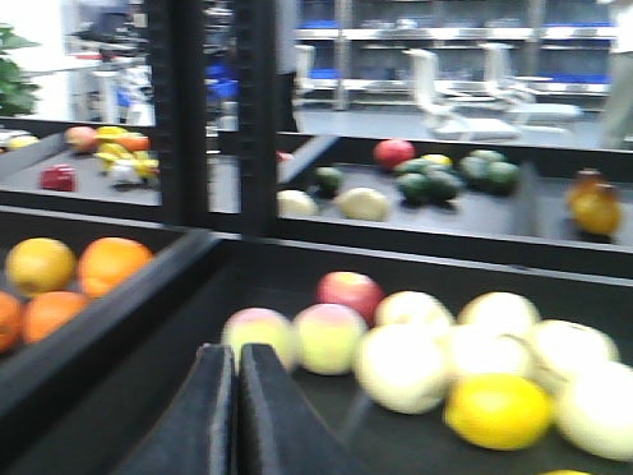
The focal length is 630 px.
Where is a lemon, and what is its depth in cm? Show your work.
Position in the image: (499, 411)
Endpoints: (490, 449), (508, 374)
Span in pixels = √((508 - 490)² + (449 - 374)²) = 77 px
Physical span ≈ 6.6 cm
Distance = focal length × physical span / span in pixels = 630 × 6.6 / 77 = 54.0 cm
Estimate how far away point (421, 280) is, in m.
0.818
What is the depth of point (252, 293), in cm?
89.4
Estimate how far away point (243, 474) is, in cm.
11.0
